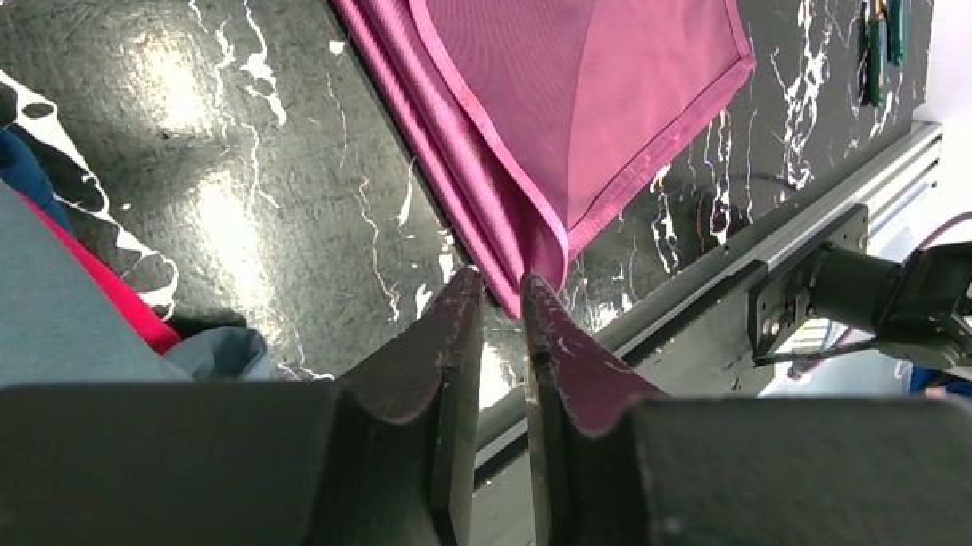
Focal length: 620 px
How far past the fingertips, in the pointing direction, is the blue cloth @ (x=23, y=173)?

34 mm

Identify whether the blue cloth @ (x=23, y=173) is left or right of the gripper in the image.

Left

